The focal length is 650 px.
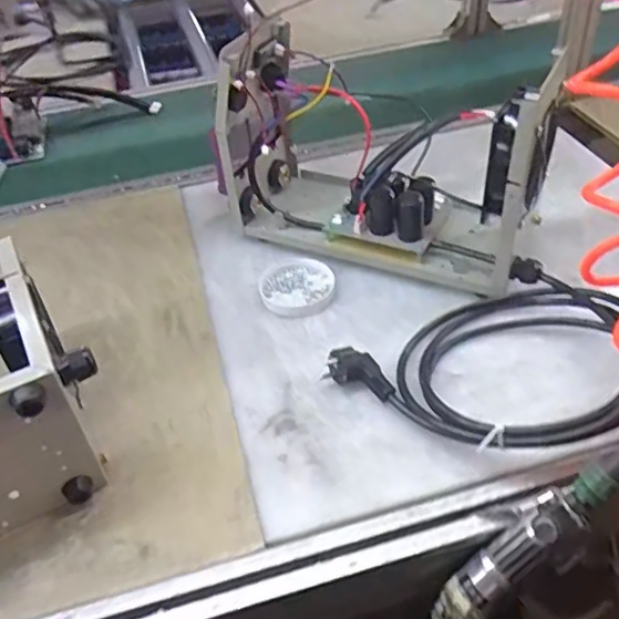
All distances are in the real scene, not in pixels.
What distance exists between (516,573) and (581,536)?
6.0cm

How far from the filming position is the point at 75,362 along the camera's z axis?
20.25 inches

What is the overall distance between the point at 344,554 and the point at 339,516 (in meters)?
0.03

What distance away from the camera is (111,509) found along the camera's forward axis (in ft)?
1.88

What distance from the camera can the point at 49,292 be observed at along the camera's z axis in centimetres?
76.7

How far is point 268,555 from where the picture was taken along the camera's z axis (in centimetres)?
52.8

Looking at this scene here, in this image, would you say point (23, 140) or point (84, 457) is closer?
point (84, 457)

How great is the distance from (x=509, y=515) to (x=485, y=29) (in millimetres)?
1137

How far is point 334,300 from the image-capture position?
0.76 metres

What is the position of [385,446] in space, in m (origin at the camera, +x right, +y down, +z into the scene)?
(0.070, 0.125, 0.597)

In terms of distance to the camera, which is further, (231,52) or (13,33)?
(13,33)

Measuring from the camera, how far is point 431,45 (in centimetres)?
131.5

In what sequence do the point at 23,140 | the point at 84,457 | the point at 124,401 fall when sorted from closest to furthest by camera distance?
the point at 84,457 → the point at 124,401 → the point at 23,140

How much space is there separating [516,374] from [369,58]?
0.78 m

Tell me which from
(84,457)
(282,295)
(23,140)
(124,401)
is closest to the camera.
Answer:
(84,457)

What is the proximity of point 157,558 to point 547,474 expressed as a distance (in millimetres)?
332

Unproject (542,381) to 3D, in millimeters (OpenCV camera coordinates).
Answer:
(229, 71, 645)

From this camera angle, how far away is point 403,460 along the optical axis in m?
0.59

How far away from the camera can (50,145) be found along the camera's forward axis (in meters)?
1.12

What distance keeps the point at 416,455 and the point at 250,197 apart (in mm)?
442

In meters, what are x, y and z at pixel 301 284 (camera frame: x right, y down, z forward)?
(-0.009, -0.031, 0.783)

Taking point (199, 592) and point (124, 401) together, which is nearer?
point (199, 592)

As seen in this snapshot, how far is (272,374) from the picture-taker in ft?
2.20
